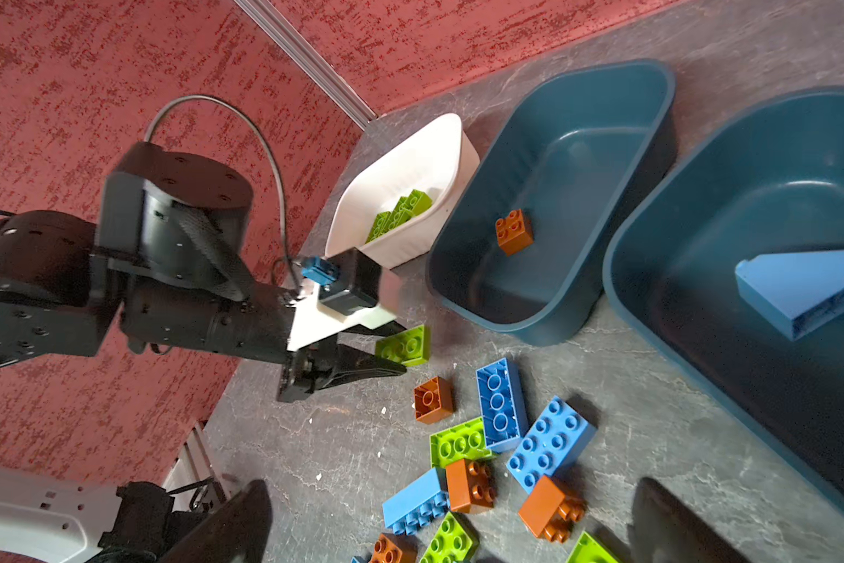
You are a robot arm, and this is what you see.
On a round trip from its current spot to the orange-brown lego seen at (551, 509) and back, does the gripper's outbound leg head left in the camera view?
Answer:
no
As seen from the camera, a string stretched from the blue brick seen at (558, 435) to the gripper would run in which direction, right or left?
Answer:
left
